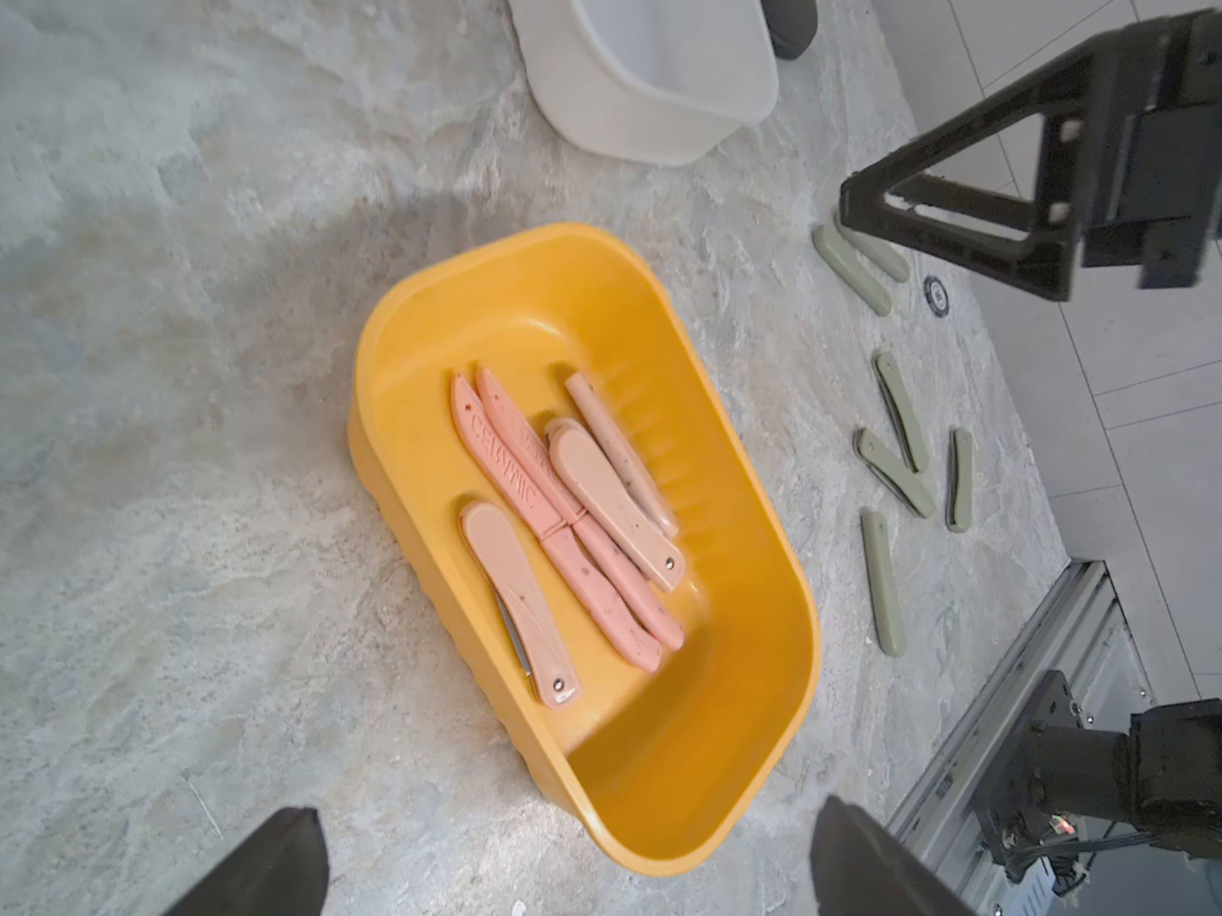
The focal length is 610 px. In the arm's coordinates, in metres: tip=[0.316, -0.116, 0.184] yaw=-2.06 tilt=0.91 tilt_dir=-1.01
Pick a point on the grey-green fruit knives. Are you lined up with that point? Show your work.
Grey-green fruit knives: at (884, 583)
Where the gripper would land if it went straight down: (335, 725)
Gap right in the image: about 0.365 m
Gap up in the image: about 0.071 m
Image right, in the arm's axes = (cos(yaw), sin(yaw)) = (cos(-2.06), sin(-2.06)) = (-0.470, -0.883)
Image up, in the arm's axes = (-sin(yaw), cos(yaw)) = (0.883, -0.470)
Move = gap right * image right + gap up * image up = 0.365 * (-0.470, -0.883) + 0.071 * (0.883, -0.470) = (-0.109, -0.356) m
Goal = tip + move = (0.316, -0.116) + (-0.109, -0.356) = (0.207, -0.472) m
Distance to move = sqrt((-0.109)^2 + (-0.356)^2) = 0.372 m
Lined up (within 0.02 m)? 0.372 >= 0.02, so no
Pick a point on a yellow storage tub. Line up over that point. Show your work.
Yellow storage tub: at (464, 325)
Where the gripper would land if it went straight down: (335, 725)
Gap right in the image: about 0.035 m
Gap up in the image: about 0.162 m
Image right, in the arm's axes = (cos(yaw), sin(yaw)) = (cos(-2.06), sin(-2.06)) = (-0.470, -0.883)
Image up, in the arm's axes = (-sin(yaw), cos(yaw)) = (0.883, -0.470)
Move = gap right * image right + gap up * image up = 0.035 * (-0.470, -0.883) + 0.162 * (0.883, -0.470) = (0.127, -0.107) m
Goal = tip + move = (0.316, -0.116) + (0.127, -0.107) = (0.443, -0.223) m
Distance to move = sqrt(0.127^2 + (-0.107)^2) = 0.166 m
Lined up to begin with (within 0.02 m)? 0.166 >= 0.02, so no
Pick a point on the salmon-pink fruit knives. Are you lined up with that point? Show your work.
Salmon-pink fruit knives: at (548, 520)
Where the gripper would land if it went straight down: (335, 725)
Gap right in the image: about 0.085 m
Gap up in the image: about 0.083 m
Image right, in the arm's axes = (cos(yaw), sin(yaw)) = (cos(-2.06), sin(-2.06)) = (-0.470, -0.883)
Image up, in the arm's axes = (-sin(yaw), cos(yaw)) = (0.883, -0.470)
Move = gap right * image right + gap up * image up = 0.085 * (-0.470, -0.883) + 0.083 * (0.883, -0.470) = (0.033, -0.114) m
Goal = tip + move = (0.316, -0.116) + (0.033, -0.114) = (0.349, -0.230) m
Distance to move = sqrt(0.033^2 + (-0.114)^2) = 0.119 m
Lined up (within 0.02 m)? 0.119 >= 0.02, so no
